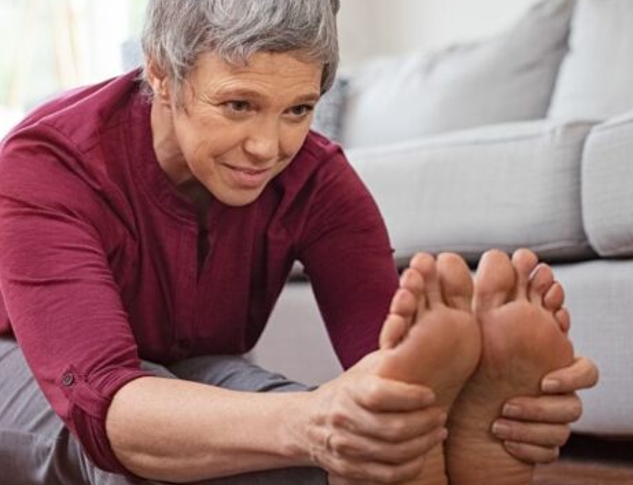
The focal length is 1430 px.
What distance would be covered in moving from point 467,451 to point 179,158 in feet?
1.75

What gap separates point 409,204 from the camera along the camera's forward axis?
97.7 inches

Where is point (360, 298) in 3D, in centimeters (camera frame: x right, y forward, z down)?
(5, 172, 7)

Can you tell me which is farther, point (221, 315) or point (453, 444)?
point (221, 315)

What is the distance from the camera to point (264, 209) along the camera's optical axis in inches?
67.9

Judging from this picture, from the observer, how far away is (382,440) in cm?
122

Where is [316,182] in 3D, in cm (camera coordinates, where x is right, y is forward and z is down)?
(0, 172, -7)

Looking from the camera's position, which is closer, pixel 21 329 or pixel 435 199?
pixel 21 329

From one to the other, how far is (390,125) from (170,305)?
62.7 inches

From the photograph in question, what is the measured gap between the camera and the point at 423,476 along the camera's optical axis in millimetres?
1284

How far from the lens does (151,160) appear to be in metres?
1.66

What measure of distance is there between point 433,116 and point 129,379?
1.85m

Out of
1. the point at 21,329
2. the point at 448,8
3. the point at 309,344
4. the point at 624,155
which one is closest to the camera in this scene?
the point at 21,329

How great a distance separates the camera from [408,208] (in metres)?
2.48

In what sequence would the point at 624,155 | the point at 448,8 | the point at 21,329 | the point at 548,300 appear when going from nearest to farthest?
the point at 548,300
the point at 21,329
the point at 624,155
the point at 448,8

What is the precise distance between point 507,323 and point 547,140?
108 centimetres

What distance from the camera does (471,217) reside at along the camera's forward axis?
7.72ft

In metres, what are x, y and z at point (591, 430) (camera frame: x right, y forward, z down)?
(0.41, 2.12, 0.28)

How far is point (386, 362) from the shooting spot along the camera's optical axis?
47.4 inches

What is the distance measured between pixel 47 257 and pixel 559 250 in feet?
3.13

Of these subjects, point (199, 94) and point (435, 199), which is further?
point (435, 199)

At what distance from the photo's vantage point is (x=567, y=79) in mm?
3048

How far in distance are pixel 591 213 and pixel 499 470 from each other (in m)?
0.86
